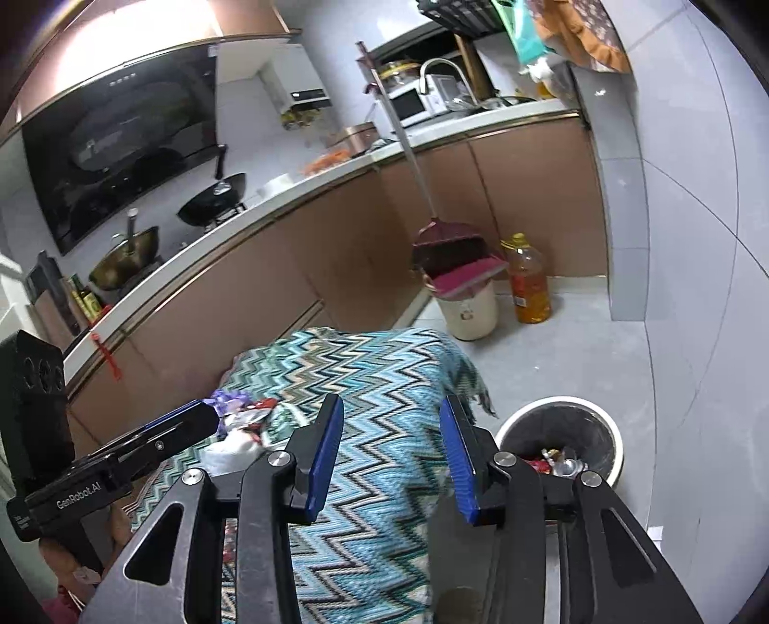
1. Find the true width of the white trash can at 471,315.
About 21.2 cm across.
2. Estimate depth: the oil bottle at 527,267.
Roughly 97.9 cm.
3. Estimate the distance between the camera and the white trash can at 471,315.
Close to 107.6 cm.
